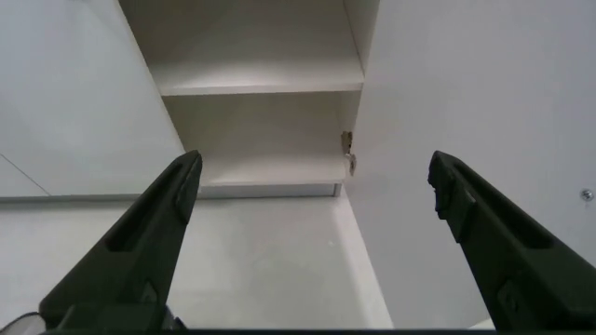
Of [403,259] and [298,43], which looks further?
[298,43]

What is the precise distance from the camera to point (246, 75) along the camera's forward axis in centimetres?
56.7

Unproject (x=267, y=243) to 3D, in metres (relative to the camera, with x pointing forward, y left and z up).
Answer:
(0.759, 0.070, -0.189)

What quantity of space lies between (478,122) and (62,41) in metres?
0.559

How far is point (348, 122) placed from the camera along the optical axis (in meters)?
0.689

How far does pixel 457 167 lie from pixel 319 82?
0.457 metres

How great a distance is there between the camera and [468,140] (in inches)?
11.29

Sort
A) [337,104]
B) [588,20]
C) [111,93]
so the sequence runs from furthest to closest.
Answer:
[337,104]
[111,93]
[588,20]

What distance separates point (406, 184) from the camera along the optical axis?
1.398 feet

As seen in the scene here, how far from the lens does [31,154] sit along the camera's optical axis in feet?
2.145

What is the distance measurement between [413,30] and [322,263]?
54.5 cm

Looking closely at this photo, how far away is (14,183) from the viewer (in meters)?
0.742

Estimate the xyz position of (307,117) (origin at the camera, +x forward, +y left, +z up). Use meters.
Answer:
(0.856, -0.034, 0.141)

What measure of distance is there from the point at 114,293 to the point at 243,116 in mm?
834

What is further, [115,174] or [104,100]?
[115,174]

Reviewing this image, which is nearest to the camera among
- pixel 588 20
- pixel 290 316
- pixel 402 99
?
pixel 588 20

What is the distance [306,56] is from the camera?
0.600m

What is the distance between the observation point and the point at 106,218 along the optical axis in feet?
2.678

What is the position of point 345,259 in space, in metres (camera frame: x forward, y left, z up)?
(0.729, -0.121, -0.220)

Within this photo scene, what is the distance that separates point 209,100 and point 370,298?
2.241 ft

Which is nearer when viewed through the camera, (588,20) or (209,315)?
(588,20)

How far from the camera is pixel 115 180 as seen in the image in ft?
2.381

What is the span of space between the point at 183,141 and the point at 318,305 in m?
0.534
